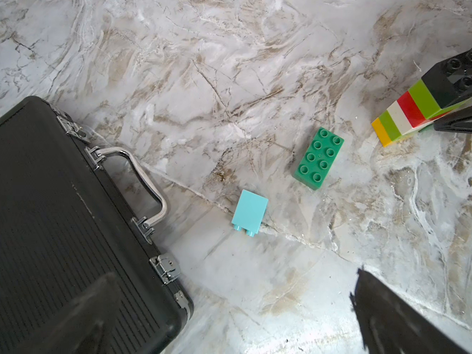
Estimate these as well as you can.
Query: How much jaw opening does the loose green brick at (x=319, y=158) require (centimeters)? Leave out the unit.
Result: 3.2
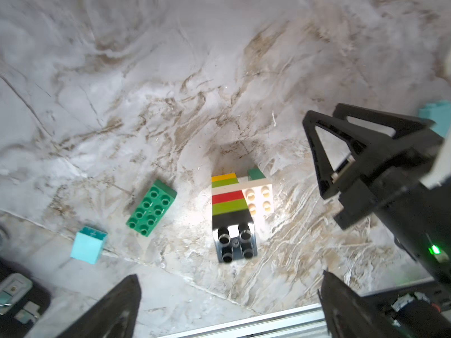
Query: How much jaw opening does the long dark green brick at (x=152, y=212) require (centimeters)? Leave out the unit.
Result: 3.0
